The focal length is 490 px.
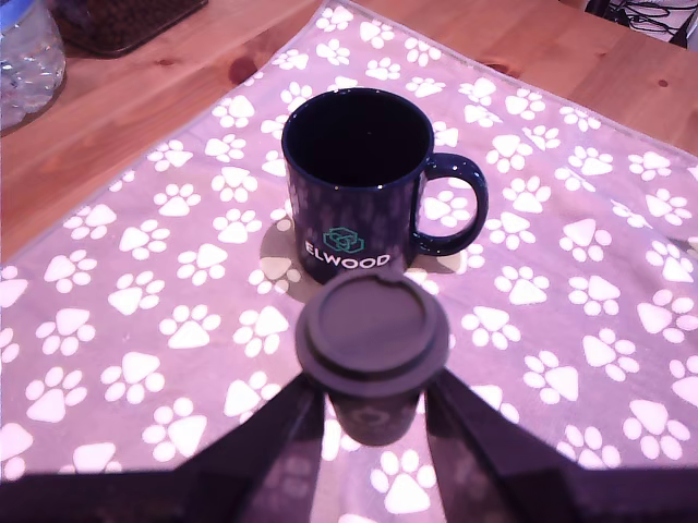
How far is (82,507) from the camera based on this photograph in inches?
2.17

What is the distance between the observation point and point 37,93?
415 millimetres

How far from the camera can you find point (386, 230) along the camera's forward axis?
27.4 cm

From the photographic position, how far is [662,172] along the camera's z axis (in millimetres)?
383

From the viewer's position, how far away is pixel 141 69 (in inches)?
18.28

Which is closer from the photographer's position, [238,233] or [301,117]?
[301,117]

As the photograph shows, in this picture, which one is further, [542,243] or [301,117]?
[542,243]

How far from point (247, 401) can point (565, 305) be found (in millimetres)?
204

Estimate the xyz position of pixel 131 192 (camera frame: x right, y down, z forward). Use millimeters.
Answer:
(-159, -51, 366)

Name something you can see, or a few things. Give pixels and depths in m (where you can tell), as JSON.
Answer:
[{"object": "glossy black coffee cup", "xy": [358, 180]}, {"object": "dark round coffee capsule", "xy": [375, 333], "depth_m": 0.102}]

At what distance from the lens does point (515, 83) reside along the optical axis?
1.448ft

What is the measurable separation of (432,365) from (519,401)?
0.673ft

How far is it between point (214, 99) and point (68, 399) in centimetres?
27.5

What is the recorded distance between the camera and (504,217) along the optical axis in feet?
1.172

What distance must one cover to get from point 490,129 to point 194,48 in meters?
0.296

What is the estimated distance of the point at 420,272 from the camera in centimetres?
32.8

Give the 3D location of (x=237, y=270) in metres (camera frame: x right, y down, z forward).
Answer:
(-0.073, 0.006, 0.328)

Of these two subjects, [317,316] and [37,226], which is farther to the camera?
[37,226]
